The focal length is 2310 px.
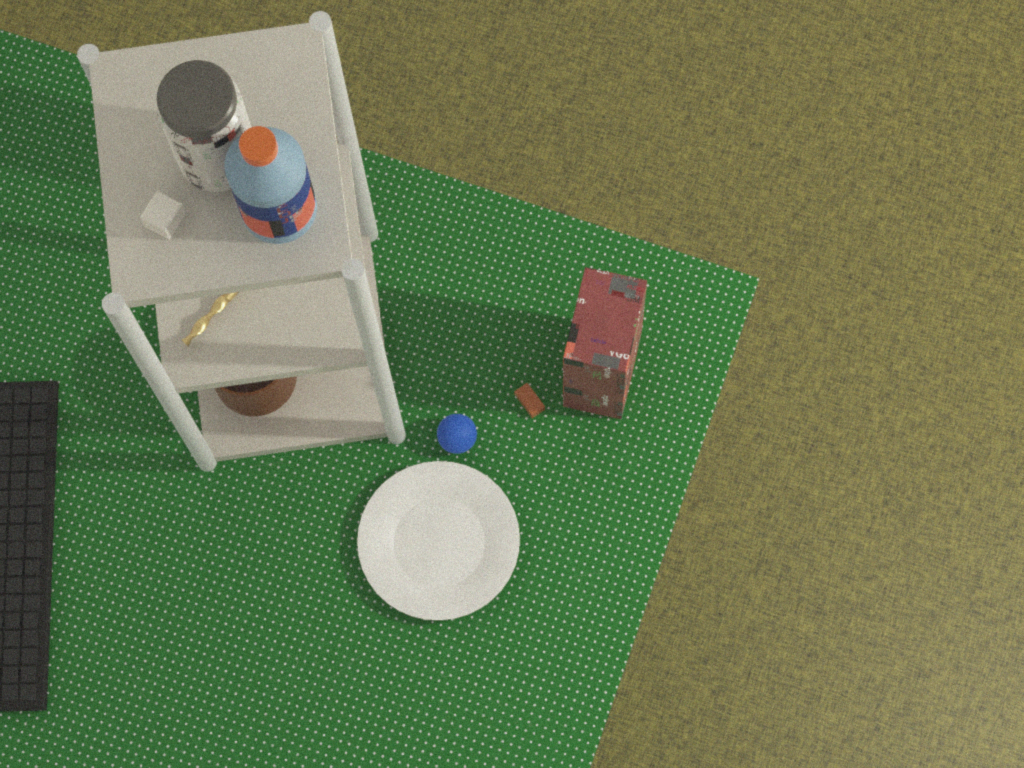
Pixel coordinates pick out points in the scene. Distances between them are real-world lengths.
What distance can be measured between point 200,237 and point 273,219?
0.09m

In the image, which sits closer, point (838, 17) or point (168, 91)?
point (168, 91)

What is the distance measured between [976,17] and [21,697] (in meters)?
1.87

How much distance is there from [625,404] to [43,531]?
63.9cm

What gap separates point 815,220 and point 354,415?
3.796ft

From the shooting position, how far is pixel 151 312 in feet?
8.34

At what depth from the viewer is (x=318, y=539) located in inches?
97.08

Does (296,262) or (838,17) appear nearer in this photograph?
(296,262)

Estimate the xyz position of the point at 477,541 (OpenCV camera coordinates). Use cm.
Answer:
(-3.7, 16.8, 245.7)

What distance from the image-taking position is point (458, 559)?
8.046 feet

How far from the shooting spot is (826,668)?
10.612ft

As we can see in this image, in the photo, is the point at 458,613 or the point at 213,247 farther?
the point at 458,613

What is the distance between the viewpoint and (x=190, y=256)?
1.98 metres

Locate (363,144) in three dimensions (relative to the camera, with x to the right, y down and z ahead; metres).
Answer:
(-0.224, -0.361, 3.473)

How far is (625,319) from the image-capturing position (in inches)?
92.15

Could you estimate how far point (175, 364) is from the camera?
2230mm

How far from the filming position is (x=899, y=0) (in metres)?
3.52

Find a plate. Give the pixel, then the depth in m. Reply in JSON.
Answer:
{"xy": [438, 540], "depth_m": 2.459}
